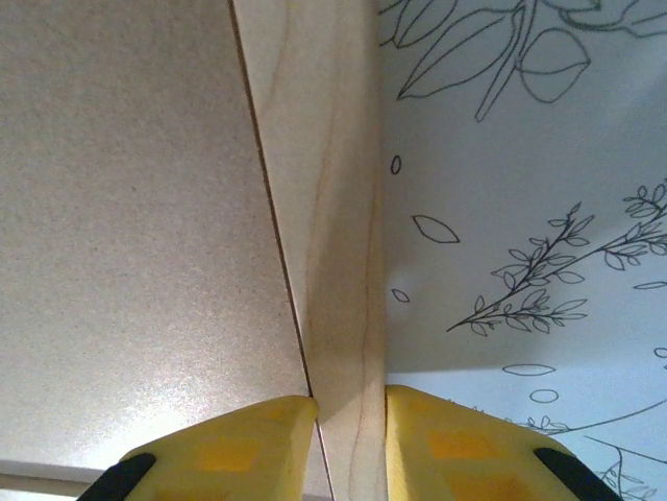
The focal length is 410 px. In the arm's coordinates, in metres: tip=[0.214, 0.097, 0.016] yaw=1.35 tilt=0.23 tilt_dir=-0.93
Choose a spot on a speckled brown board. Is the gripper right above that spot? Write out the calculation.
Speckled brown board: pixel (136, 230)
Going straight down, the gripper lands at: (342, 398)
Error right in the picture: about -0.042 m
Error up in the picture: about 0.041 m
Picture right, in the arm's axes = (cos(yaw), sin(yaw)) = (cos(1.35), sin(1.35)) = (0.219, 0.976)
Picture up, in the arm's axes = (-sin(yaw), cos(yaw)) = (-0.976, 0.219)
Move = error right * picture right + error up * picture up = -0.042 * (0.219, 0.976) + 0.041 * (-0.976, 0.219) = (-0.049, -0.032) m
Goal = tip + move = (0.214, 0.097) + (-0.049, -0.032) = (0.165, 0.065) m
Length of the move = sqrt((-0.049)^2 + (-0.032)^2) = 0.059 m
Lined up (within 0.02 m)? 0.059 >= 0.02, so no
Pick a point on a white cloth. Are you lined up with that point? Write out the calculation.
White cloth: pixel (521, 136)
Going straight down, the gripper lands at: (342, 398)
Error right in the picture: about 0.027 m
Error up in the picture: about 0.061 m
Picture right, in the arm's axes = (cos(yaw), sin(yaw)) = (cos(1.35), sin(1.35)) = (0.219, 0.976)
Picture up, in the arm's axes = (-sin(yaw), cos(yaw)) = (-0.976, 0.219)
Move = error right * picture right + error up * picture up = 0.027 * (0.219, 0.976) + 0.061 * (-0.976, 0.219) = (-0.054, 0.040) m
Goal = tip + move = (0.214, 0.097) + (-0.054, 0.040) = (0.160, 0.137) m
Length of the move = sqrt((-0.054)^2 + 0.040^2) = 0.067 m
Lined up (within 0.02 m)? 0.067 >= 0.02, so no
